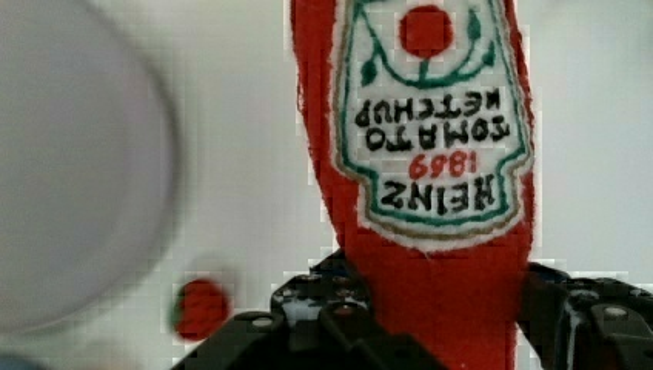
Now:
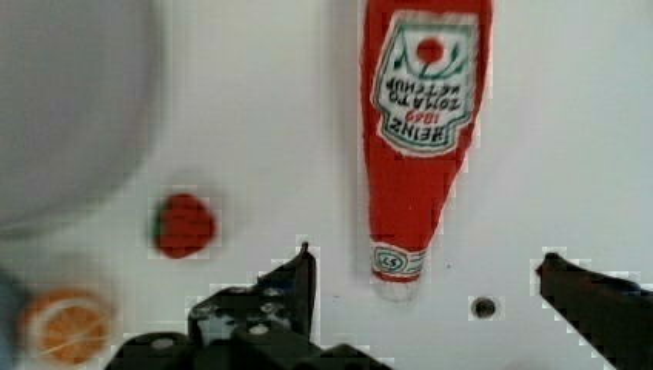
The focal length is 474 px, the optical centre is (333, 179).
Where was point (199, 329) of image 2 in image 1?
on the gripper
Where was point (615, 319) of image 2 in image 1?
on the gripper
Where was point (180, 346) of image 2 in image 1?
on the gripper
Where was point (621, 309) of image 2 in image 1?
on the gripper
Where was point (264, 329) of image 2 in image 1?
on the gripper
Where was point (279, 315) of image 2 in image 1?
on the gripper
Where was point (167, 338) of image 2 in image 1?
on the gripper
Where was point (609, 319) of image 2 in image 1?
on the gripper
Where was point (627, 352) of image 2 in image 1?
on the gripper
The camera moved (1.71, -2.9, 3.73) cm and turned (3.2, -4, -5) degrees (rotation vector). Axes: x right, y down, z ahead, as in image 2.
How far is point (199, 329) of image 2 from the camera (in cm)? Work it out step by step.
Same point in image 1: it moves with the camera, so can't triangulate
Estimated depth ~ 10.7 cm
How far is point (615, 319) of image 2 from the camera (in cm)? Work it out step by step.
Same point in image 1: it moves with the camera, so can't triangulate
Estimated depth ~ 12.8 cm
